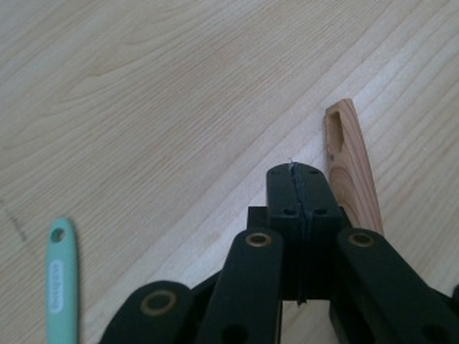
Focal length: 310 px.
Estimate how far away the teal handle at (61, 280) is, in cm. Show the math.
Real span ~ 1.5 cm
Endpoints: (46, 280), (78, 280)
Apparent span = 78 - 46 = 32 px
Distance from the camera = focal length * real span / apparent span = 310 * 1.5 / 32 = 14.5 cm
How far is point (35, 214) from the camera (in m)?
0.166
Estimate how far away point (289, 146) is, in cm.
16.5
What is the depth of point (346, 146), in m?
0.142
